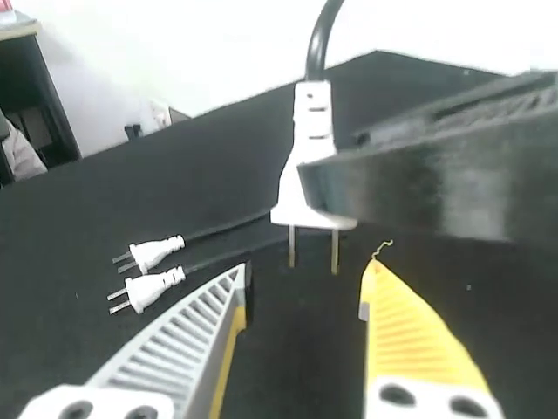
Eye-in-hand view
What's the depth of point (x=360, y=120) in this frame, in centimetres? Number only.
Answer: 49.0
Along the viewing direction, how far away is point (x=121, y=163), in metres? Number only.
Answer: 0.426
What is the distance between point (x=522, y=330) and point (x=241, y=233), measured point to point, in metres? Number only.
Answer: 0.205
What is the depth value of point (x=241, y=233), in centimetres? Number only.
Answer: 32.8
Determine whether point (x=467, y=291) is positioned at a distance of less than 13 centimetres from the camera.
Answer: No.
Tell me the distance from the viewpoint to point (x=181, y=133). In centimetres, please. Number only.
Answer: 48.0
